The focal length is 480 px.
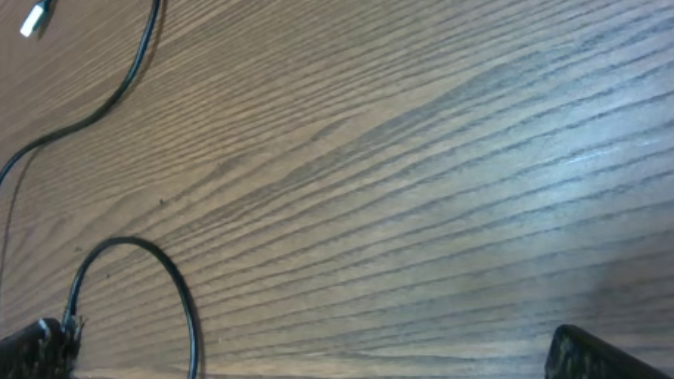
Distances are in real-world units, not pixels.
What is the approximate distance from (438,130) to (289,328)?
0.444 feet

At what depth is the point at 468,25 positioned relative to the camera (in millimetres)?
227

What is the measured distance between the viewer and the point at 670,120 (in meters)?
0.189

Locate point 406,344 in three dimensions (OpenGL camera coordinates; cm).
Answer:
(3.3, -7.5, -23.7)

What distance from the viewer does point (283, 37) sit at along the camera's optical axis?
278 millimetres

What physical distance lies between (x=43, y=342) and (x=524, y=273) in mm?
186

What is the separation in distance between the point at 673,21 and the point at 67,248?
40.7cm

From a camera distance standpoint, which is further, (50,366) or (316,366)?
(316,366)

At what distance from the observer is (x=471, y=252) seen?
22.4 cm

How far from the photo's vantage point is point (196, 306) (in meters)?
0.303

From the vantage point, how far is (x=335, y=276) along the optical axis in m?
0.257

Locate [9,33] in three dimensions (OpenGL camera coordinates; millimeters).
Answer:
(-308, 147, -428)

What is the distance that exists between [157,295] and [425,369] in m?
0.186

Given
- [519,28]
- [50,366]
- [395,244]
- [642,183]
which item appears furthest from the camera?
[395,244]

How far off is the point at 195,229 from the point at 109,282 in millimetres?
94

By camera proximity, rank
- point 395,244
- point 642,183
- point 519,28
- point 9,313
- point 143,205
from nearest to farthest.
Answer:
point 642,183
point 519,28
point 395,244
point 143,205
point 9,313

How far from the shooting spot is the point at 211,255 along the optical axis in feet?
0.979

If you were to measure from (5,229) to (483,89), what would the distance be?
1.387 ft

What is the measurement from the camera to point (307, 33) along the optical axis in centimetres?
27.0

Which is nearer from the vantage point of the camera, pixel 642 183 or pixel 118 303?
pixel 642 183

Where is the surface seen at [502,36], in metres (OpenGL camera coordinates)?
(0.075, 0.070, -0.219)

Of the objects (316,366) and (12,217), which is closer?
(316,366)

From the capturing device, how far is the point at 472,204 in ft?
0.734
